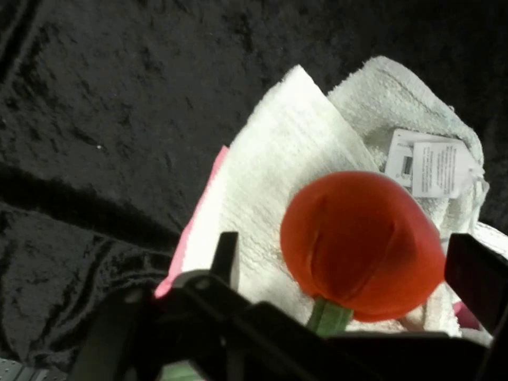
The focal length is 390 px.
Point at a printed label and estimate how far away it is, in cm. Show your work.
Position in the image: (436, 168)
Edge pixels: (386, 159), (473, 175)
Apparent span = √((473 − 386)² + (175 − 159)²) = 88 px
True span ≈ 5.3 cm
Distance from the camera = focal length × true span / apparent span = 390 × 5.3 / 88 = 23.5 cm
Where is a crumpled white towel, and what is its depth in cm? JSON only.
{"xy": [269, 174], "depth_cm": 23.4}
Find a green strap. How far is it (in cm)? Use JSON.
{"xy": [329, 317], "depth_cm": 19.3}
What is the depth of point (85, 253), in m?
0.302
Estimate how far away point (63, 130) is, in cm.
26.9
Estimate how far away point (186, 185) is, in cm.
27.6
